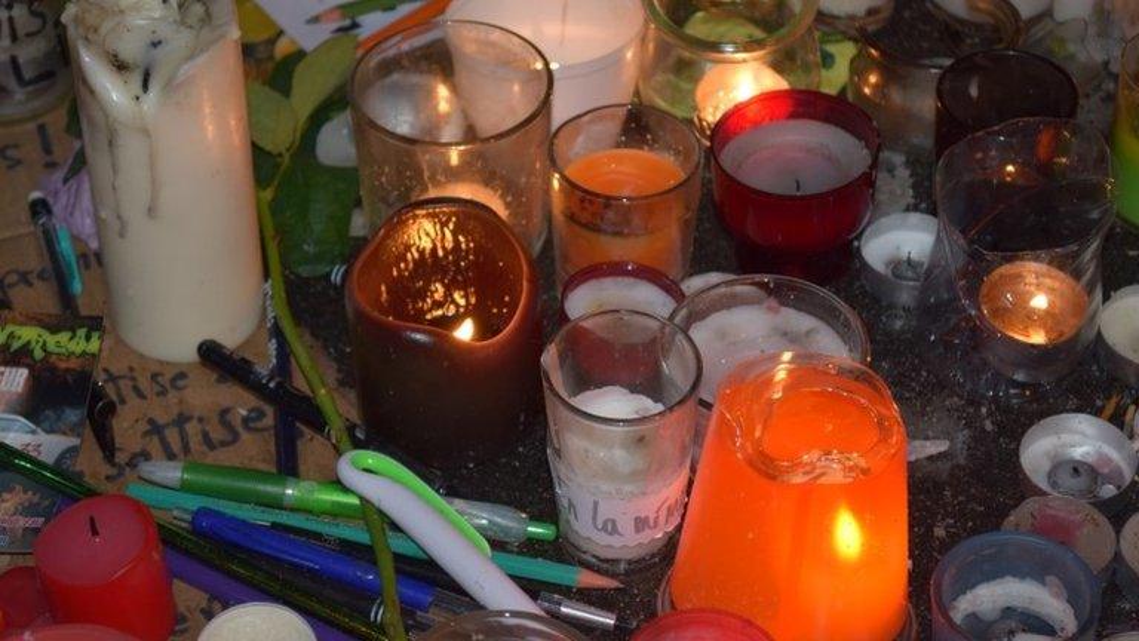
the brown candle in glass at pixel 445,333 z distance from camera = 879 millimetres
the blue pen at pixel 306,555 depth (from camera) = 887 millimetres
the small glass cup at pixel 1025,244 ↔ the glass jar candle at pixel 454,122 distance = 210 millimetres
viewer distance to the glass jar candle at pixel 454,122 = 996 millimetres
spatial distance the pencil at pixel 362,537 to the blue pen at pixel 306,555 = 21 millimetres
